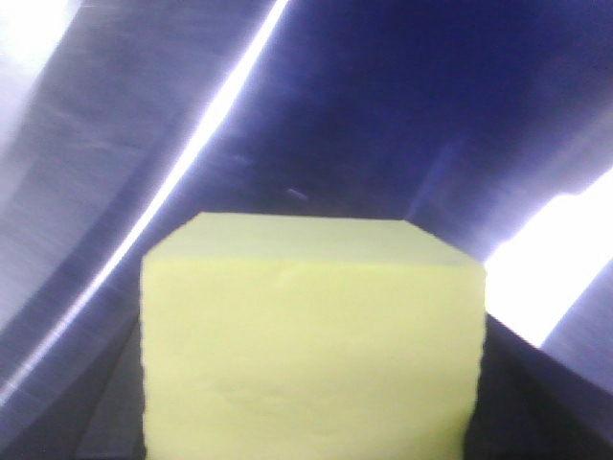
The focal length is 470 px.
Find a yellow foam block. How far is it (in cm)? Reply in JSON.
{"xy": [305, 337], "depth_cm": 7.3}
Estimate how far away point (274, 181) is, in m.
0.161
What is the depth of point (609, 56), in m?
0.208
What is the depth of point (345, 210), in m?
0.161
